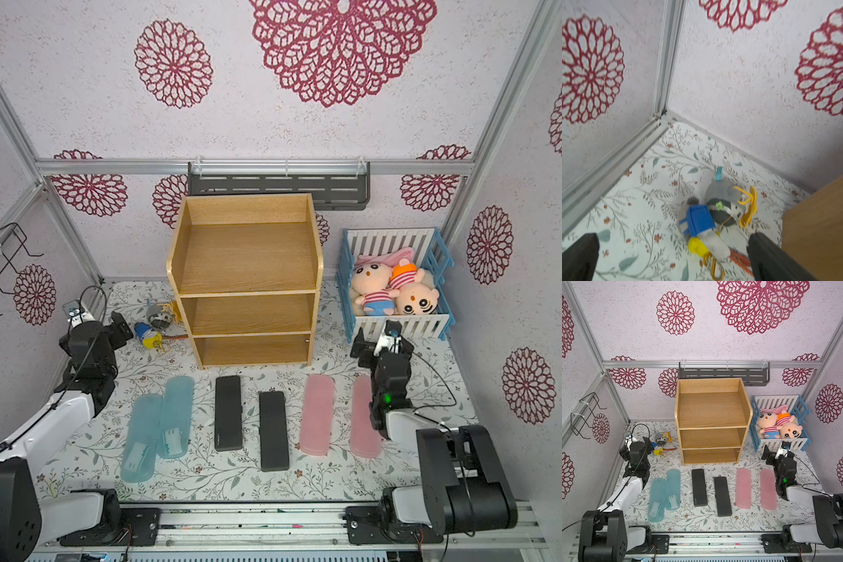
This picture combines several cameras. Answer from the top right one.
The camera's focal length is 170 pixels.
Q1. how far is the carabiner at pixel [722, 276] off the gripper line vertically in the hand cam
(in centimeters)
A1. Down: 21.3 centimeters.

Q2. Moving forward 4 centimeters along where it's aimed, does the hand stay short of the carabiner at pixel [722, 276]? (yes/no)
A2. Yes.

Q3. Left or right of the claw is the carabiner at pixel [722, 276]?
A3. Right.

